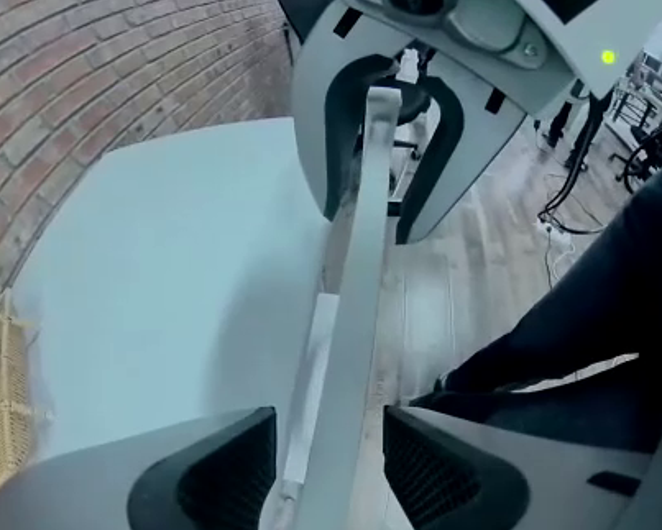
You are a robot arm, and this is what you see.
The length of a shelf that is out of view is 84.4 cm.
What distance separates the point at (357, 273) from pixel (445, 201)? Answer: 0.064 m.
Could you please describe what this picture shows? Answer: A wrist or gripper camera view shows gripper jaws near a large pale flat surface, with a brick wall, a wood-look floor, and a person's dark-clothed legs nearby.
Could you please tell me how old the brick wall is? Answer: The photo can't show its age.
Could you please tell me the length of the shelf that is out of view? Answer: 84.4 cm
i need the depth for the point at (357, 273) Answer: 0.115 m.
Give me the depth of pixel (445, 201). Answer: 0.127 m.
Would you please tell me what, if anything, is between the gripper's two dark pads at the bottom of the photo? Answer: A long, pale, narrow strip or edge.
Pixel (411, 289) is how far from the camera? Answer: 1.011 m.
